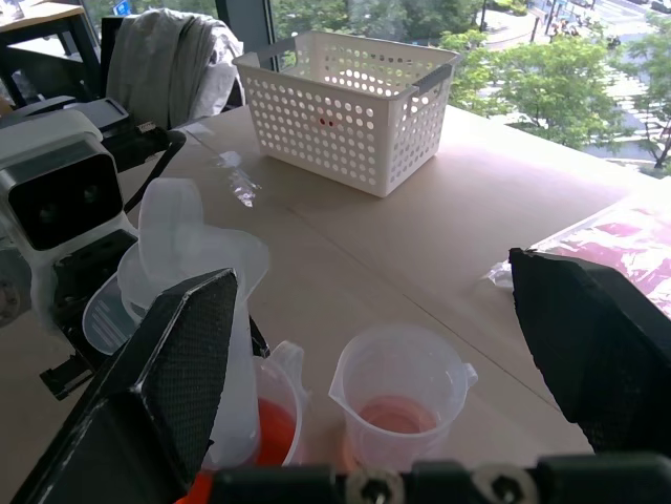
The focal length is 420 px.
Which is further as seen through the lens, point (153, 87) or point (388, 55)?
point (153, 87)

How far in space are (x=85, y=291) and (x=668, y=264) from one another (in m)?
0.495

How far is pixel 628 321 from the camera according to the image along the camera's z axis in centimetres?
6.3

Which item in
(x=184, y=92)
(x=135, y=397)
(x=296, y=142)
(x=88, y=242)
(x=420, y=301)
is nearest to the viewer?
(x=135, y=397)

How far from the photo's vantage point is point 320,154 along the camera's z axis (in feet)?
1.798

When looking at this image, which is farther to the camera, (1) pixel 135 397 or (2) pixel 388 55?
(2) pixel 388 55

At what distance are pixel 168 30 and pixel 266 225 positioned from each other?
739mm

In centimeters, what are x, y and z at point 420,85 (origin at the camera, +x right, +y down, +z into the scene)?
(9.7, -18.6, 45.1)

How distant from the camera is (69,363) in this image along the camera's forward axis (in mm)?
193

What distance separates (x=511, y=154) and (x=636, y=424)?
0.625 metres

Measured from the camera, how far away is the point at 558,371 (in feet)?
0.260

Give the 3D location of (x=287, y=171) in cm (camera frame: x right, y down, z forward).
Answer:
(-6.6, -12.0, 59.9)

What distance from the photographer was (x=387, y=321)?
15.00 inches

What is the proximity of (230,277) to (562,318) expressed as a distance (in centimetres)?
7.3

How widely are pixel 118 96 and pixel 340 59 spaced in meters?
0.682

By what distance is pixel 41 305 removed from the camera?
19.4 cm

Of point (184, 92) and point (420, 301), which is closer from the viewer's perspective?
point (420, 301)

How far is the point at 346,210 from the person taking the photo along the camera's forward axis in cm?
52.3

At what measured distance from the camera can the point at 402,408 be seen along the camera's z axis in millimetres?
281

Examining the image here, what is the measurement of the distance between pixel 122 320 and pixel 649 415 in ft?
0.591

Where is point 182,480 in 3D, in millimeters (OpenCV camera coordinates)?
(-25, 38, 68)

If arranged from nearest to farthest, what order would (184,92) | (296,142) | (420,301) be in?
(420,301) < (296,142) < (184,92)

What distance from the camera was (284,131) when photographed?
564mm
